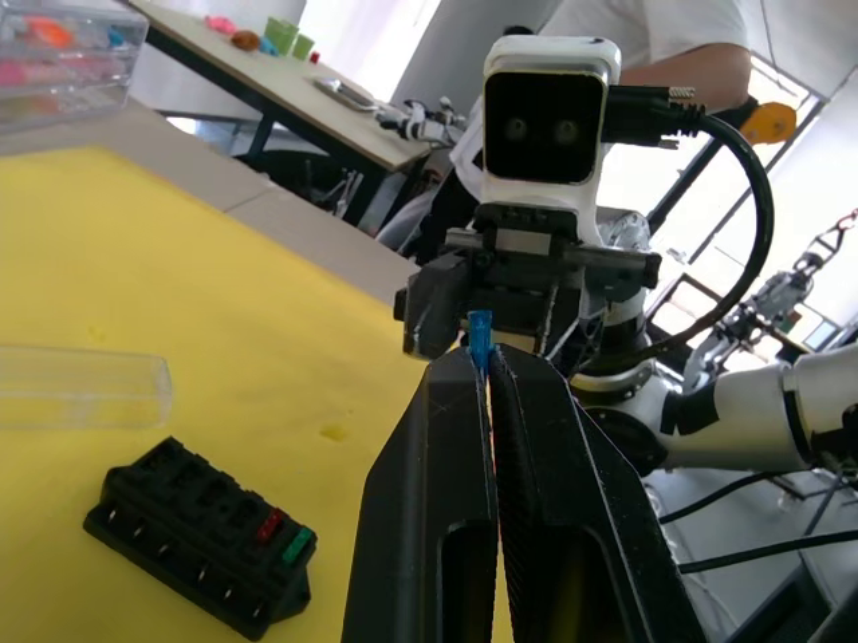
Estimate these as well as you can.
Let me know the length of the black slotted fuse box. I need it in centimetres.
Approx. 10.5 centimeters

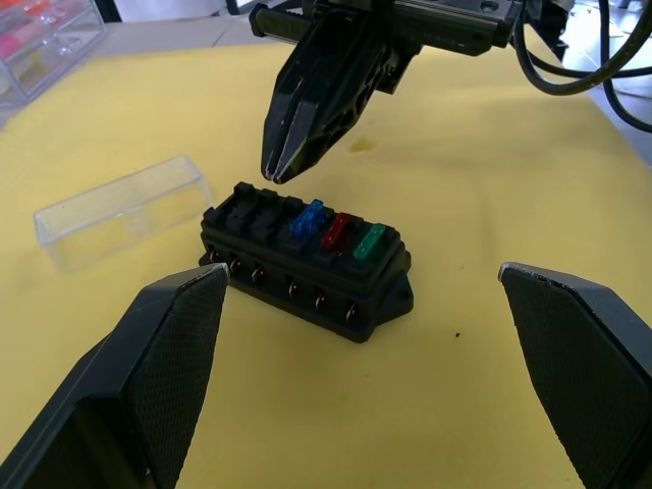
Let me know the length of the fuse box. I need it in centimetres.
Approx. 10.0 centimeters

